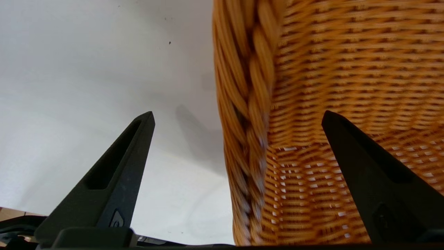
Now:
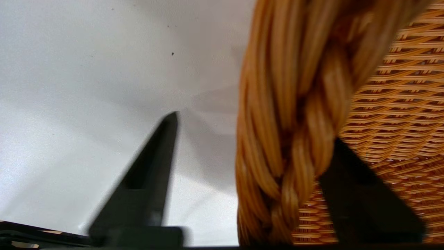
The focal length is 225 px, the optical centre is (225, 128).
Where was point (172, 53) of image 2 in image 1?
[169, 42]
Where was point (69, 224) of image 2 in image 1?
hidden
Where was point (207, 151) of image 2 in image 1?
[204, 134]
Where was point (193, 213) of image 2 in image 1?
[195, 198]
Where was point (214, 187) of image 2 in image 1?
[213, 170]
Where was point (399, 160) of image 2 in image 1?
[379, 135]
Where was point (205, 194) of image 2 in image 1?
[204, 178]
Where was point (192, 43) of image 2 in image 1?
[186, 32]
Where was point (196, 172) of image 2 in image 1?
[195, 154]
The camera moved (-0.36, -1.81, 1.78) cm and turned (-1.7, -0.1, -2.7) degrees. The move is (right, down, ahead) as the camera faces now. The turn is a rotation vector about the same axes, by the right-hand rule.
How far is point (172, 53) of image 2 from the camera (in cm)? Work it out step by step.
Same point in image 1: (169, 42)
Lens distortion: small
Without the rotation = (169, 42) rotated by (1.7, 0.1, 2.7) degrees = (173, 32)
Disparity in y = 32 − 53 = -21 px
Pixels from centre = 32 − 128 = -96 px
Depth = (focal length × move down − pixels from centre × move ahead) ÷ disparity = (225 × (-1.81) − (-96) × 1.78) ÷ (-21) = (-407.25 − (-170.88)) ÷ (-21) = -236.37 ÷ (-21) = 11.3 cm
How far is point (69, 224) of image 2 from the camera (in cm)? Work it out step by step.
Same point in image 1: hidden, so can't triangulate
Depth ≈ 20.9 cm
